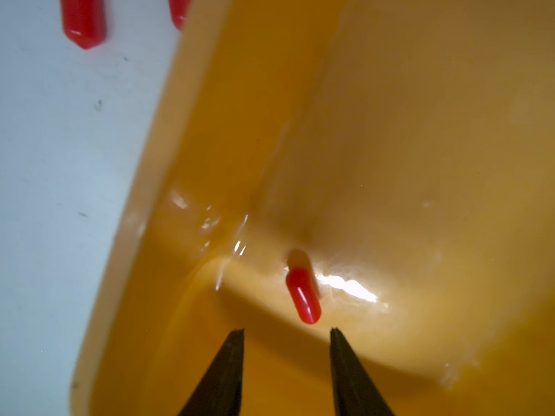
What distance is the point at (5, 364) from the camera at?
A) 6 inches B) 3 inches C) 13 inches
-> A
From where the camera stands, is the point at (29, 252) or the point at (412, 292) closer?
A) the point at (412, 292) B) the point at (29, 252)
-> A
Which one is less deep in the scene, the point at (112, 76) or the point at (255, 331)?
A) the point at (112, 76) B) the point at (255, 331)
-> A
